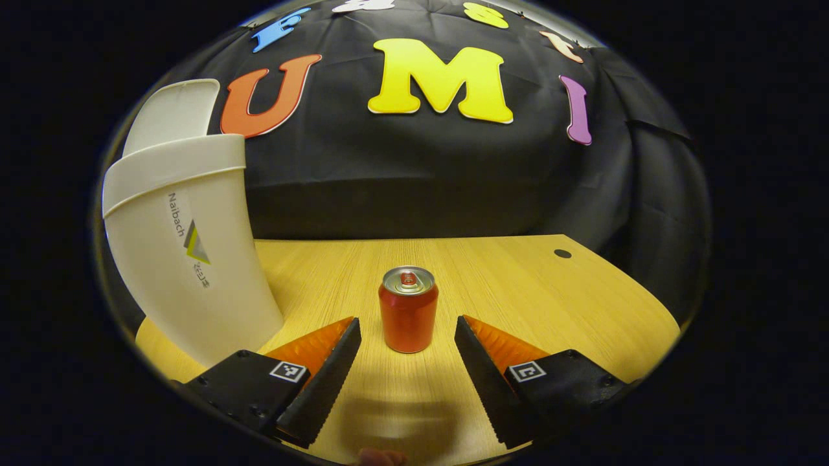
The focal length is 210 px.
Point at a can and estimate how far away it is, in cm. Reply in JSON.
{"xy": [408, 310], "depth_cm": 17.5}
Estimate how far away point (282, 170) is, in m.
0.396
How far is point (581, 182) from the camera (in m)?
0.477
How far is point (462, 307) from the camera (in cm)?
28.7
